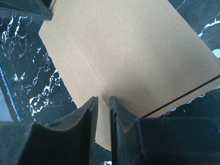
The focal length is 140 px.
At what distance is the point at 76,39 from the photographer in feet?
0.569

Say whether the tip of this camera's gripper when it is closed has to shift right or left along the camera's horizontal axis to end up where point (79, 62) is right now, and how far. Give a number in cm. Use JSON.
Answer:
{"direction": "left", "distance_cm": 3.1}

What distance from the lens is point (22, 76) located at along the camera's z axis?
33.6 cm

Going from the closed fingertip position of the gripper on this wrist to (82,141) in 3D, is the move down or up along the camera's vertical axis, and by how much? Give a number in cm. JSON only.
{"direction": "down", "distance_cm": 1.9}

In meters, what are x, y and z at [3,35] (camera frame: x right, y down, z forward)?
(-0.295, -0.132, 0.368)

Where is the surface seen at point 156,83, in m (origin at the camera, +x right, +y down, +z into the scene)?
(0.044, 0.000, 0.130)

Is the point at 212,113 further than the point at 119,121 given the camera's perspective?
Yes

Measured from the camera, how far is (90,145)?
118 mm

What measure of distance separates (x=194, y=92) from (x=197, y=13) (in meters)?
0.075

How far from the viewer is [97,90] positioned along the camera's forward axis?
165mm

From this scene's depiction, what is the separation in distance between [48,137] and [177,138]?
0.124 feet

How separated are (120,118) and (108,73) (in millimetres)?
79

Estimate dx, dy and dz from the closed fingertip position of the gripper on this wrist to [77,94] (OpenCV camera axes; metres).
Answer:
(-0.036, -0.001, 0.035)

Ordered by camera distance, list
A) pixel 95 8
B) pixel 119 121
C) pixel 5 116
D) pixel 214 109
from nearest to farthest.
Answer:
pixel 119 121 → pixel 214 109 → pixel 95 8 → pixel 5 116

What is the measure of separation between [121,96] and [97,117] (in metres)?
0.042

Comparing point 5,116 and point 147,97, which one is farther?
point 5,116

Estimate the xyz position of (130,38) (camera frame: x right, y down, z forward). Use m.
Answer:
(0.020, -0.046, 0.137)

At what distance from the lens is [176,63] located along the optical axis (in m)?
0.119

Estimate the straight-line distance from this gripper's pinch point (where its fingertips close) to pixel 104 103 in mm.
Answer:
14

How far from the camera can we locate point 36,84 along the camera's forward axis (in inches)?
11.96

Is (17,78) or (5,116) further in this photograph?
(5,116)

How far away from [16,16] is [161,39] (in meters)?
0.349

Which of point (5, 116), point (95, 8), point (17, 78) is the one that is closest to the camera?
point (95, 8)

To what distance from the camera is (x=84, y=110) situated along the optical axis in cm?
9.9

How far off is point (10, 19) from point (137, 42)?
35.7 centimetres

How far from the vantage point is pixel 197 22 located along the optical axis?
12.7 centimetres

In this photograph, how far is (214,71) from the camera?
0.350 feet
